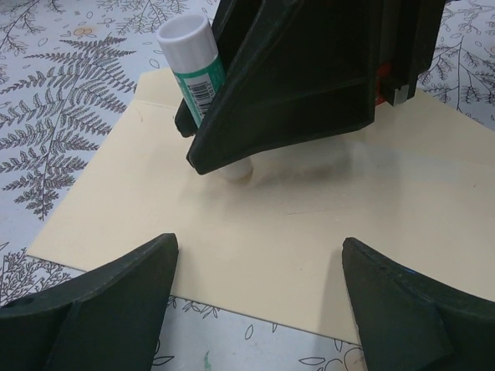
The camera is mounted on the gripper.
(1) How far are the pincers' tips from the small white cap at (186,41)?
Solution: 9 cm
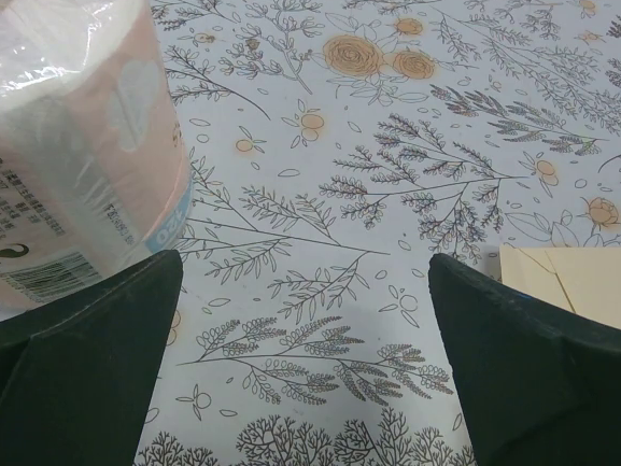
(2) How far are the pincers' tips from the envelope?
Solution: 17 cm
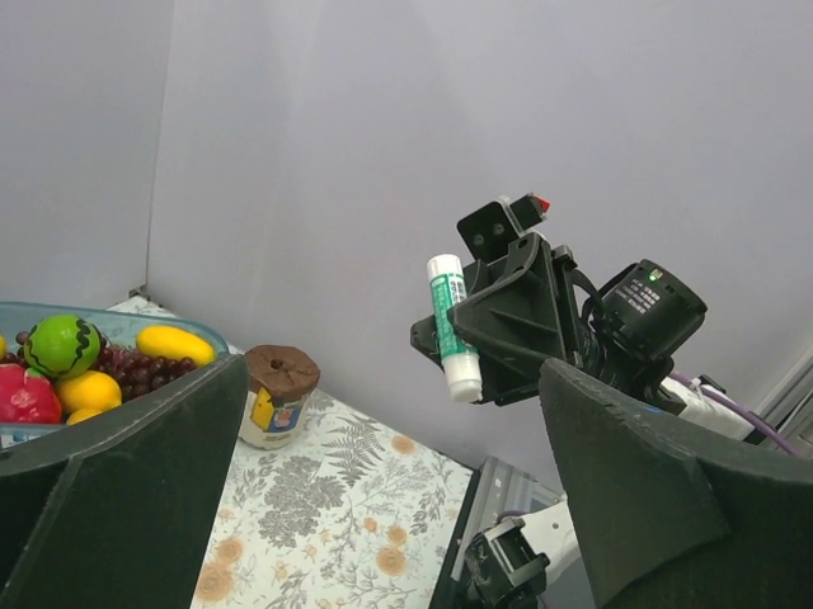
(3) How far are the pincers' tips from the glue stick?
Solution: 11 cm
